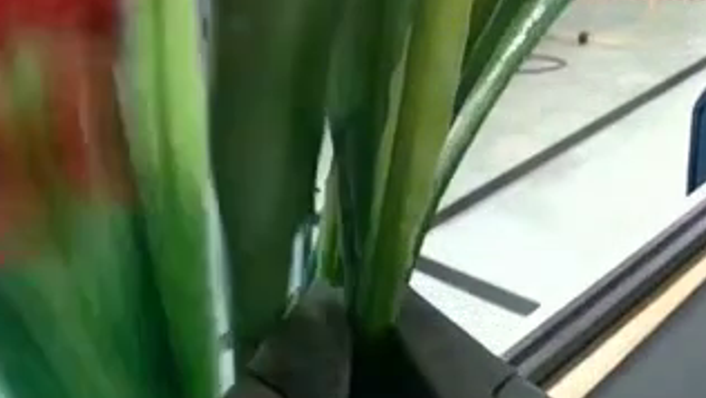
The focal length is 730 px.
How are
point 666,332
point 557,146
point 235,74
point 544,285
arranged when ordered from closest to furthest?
1. point 235,74
2. point 666,332
3. point 544,285
4. point 557,146

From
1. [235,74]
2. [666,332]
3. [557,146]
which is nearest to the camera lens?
[235,74]

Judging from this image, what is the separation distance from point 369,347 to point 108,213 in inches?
1.65

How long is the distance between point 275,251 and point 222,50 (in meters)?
0.028

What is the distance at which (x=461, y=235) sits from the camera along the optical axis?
2235 millimetres

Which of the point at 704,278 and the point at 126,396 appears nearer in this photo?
the point at 126,396

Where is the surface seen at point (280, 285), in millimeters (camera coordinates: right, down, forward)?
(-10, 12, 101)

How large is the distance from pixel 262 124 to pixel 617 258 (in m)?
0.381

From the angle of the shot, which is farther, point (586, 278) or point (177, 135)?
point (586, 278)

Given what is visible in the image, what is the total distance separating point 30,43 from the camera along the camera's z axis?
0.311 ft

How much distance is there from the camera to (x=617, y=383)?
14.17 inches

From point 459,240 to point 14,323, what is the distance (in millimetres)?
2152

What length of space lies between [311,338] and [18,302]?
0.047 meters

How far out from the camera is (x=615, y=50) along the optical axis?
12.035 feet

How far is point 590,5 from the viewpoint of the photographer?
4.477 meters

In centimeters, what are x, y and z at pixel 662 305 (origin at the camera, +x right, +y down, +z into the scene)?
(16.8, 5.8, 41.0)

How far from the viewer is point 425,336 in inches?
3.35

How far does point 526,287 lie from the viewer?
1.947 metres

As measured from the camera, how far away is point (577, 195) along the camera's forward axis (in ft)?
7.777

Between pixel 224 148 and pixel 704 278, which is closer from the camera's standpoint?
pixel 224 148

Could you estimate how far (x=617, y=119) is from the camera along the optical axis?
9.447 ft

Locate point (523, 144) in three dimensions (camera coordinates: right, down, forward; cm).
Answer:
(64.2, -20.8, 280.9)

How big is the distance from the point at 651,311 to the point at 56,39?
1.241ft
